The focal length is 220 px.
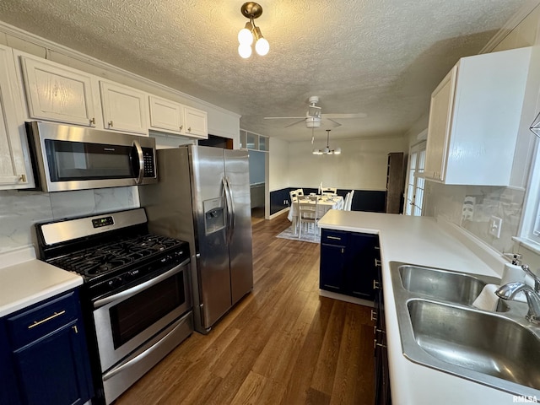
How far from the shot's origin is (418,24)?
1424 mm

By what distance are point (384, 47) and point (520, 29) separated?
2.43 feet

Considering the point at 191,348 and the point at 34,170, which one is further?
the point at 191,348

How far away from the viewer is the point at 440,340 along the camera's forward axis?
1.06 meters

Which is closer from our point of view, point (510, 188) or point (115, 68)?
point (510, 188)

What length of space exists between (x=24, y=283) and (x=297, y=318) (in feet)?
6.85

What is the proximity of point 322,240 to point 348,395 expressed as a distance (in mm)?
1355

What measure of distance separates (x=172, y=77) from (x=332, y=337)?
2915mm

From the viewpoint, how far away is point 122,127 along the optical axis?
1759 mm

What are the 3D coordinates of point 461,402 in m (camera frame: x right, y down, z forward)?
(0.53, 0.55, 0.62)

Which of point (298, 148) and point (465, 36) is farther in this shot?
point (298, 148)

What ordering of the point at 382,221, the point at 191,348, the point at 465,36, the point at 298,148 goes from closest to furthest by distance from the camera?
the point at 465,36, the point at 191,348, the point at 382,221, the point at 298,148

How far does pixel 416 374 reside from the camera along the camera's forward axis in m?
0.70

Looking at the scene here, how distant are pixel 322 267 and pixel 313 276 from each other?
2.00ft

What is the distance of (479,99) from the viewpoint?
52.7 inches

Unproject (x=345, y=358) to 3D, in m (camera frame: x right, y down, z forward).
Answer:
(0.61, 1.27, 1.81)

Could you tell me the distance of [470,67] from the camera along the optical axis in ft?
4.34

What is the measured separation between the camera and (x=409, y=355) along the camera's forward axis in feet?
2.49

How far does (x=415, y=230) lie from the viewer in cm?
224

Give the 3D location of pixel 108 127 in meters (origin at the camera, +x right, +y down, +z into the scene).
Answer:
(-1.21, -0.56, 1.67)

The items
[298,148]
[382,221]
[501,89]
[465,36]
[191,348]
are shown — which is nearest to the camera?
[501,89]

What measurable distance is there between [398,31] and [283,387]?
2.57 meters

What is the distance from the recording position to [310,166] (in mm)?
7645
